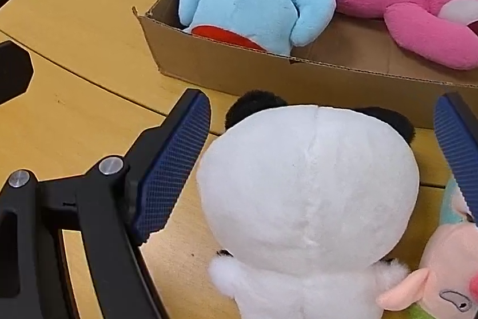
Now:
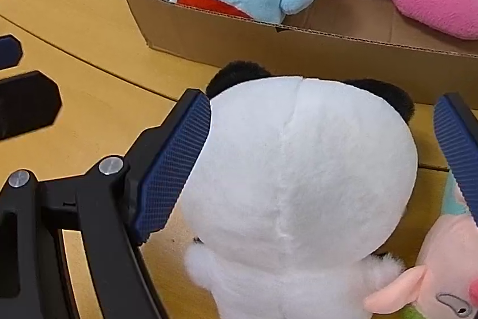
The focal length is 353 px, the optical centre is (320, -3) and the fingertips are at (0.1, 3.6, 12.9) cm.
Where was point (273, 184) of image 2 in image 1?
[302, 199]
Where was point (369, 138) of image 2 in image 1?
[381, 158]
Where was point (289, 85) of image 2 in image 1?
[308, 113]
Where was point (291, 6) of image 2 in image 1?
[300, 39]
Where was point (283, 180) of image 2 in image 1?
[310, 195]
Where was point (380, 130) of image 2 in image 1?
[389, 151]
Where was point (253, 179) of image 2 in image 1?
[283, 195]
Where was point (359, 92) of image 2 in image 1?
[369, 119]
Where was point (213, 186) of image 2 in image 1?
[246, 201]
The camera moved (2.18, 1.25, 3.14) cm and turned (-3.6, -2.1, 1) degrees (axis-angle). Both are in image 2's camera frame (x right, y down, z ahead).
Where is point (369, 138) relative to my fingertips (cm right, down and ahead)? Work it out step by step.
Match in image 1: (381, 158)
Lens distortion: too large to triangulate
Depth by eye ~ 18.2 cm
Right of the camera ~ 2.7 cm
Down from the camera ~ 7.8 cm
Offset = (right, down, depth) - fingertips = (2.7, 7.8, 18.2) - (0.1, 3.6, 12.9) = (2.6, 4.2, 5.3) cm
Between the fingers? no
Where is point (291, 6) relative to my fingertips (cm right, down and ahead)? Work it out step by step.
Match in image 1: (300, 39)
Lens distortion: small
With the camera's turn undone = (300, 39) rotated by (3.6, 2.1, -1) degrees = (314, 17)
Disparity in x = 314 - 291 = 23 px
Pixels from centre = 314 - 320 = -6 px
Depth = (focal length * move right - pixels from centre * move ahead) / disparity = (353 * 2.18 - (-6) * 3.14) / 23 = (769.54 - (-18.84)) / 23 = 788.38 / 23 = 34.3 cm
Right of the camera = (x - centre x) * depth / focal length = (291 - 320) * 34.3 / 353 = -2.8 cm
Down from the camera = (y - centre y) * depth / focal length = (6 - (-3)) * 34.3 / 353 = 0.9 cm
Offset = (right, down, depth) - fingertips = (-2.8, 0.9, 34.3) - (0.1, 3.6, 12.9) = (-2.9, -2.7, 21.4) cm
Between the fingers? no
